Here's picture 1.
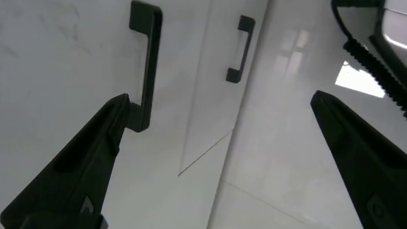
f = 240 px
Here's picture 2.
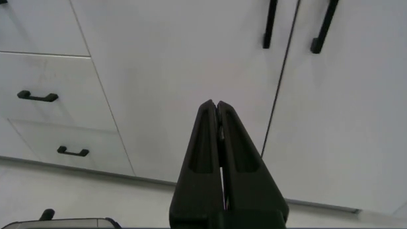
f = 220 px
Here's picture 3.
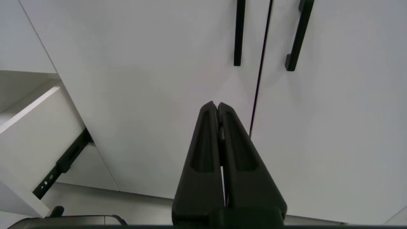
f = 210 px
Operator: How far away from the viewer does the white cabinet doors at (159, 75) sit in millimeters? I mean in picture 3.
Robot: around 368 millimeters
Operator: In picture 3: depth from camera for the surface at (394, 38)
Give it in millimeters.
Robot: around 273 millimeters
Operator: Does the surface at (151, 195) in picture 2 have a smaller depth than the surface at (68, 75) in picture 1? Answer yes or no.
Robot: no
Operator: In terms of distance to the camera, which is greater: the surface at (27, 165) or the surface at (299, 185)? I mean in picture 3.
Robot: the surface at (299, 185)
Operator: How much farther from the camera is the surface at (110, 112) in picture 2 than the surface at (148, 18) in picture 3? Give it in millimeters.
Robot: 234 millimeters
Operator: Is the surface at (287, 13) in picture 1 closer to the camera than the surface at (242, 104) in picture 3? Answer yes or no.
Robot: no
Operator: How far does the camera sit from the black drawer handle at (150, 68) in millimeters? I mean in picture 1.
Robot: around 187 millimeters
